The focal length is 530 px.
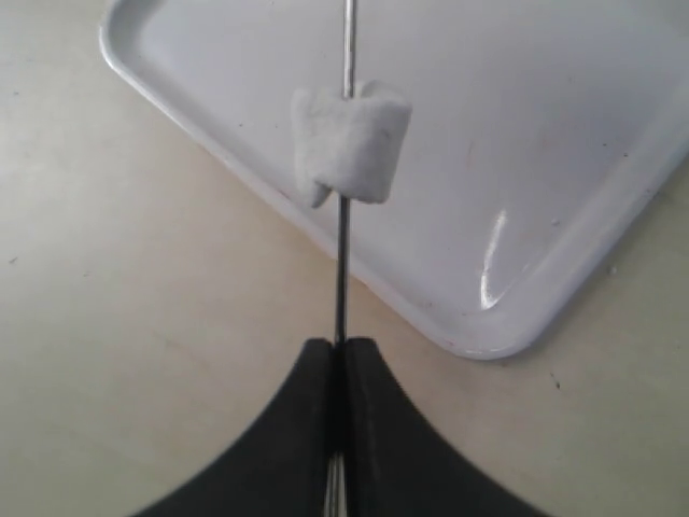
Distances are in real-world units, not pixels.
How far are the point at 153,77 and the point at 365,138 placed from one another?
0.207m

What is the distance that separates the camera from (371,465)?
0.070 metres

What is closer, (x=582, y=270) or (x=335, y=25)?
(x=582, y=270)

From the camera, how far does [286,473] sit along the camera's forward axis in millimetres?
68

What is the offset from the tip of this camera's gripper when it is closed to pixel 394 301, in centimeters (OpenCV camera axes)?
(2.3, -0.3, 11.4)

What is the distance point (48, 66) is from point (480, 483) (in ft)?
0.980

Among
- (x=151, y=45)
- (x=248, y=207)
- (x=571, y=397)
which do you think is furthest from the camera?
(x=151, y=45)

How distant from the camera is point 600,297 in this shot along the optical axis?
0.228m

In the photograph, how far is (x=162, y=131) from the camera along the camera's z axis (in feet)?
0.875

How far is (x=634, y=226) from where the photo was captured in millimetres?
231

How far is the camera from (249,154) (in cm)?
25.8

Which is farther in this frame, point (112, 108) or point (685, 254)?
point (112, 108)

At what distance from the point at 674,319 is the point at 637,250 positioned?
3.1 centimetres

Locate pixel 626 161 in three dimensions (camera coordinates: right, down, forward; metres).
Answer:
(0.124, -0.033, 0.234)

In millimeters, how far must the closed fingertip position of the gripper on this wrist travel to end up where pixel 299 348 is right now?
123

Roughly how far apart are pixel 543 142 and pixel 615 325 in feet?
0.279

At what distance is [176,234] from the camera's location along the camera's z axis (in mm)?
257

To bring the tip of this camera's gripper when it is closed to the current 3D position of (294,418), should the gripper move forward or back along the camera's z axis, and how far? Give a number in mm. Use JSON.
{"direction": "back", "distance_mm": 38}

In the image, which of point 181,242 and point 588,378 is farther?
point 181,242

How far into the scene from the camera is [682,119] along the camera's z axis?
0.232m

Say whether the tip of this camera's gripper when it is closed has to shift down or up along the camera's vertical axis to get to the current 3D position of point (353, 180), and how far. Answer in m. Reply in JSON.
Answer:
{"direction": "up", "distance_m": 0.043}

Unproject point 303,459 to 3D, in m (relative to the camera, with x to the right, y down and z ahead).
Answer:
(-0.005, 0.030, 0.071)

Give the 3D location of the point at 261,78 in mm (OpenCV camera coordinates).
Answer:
(-40, -78, 264)

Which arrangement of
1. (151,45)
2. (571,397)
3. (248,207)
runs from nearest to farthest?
(571,397) → (248,207) → (151,45)

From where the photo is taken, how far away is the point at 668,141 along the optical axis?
23.1cm

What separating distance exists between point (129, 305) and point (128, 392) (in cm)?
4.0

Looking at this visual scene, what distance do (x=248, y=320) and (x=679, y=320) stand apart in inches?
7.30
